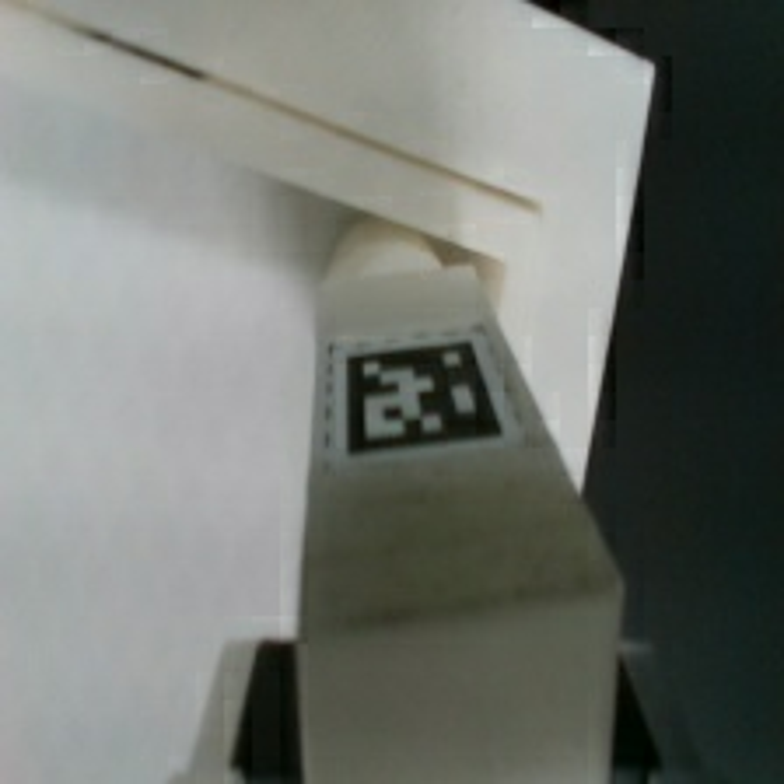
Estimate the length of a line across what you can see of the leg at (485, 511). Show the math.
Real size ≈ 3.1 cm
Edge pixels: (308, 499), (591, 519)
Size in pixels = √((591 − 308)² + (519 − 499)²) = 284 px
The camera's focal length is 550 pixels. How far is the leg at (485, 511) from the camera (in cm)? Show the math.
Distance from the camera = focal length × real size / size in pixels = 550 × 3.1 / 284 = 6.0 cm
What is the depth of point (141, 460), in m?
0.136
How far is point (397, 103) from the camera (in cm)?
10.6
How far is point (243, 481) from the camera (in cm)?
14.2
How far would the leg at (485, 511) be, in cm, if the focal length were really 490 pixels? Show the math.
Distance from the camera = focal length × real size / size in pixels = 490 × 3.1 / 284 = 5.3 cm
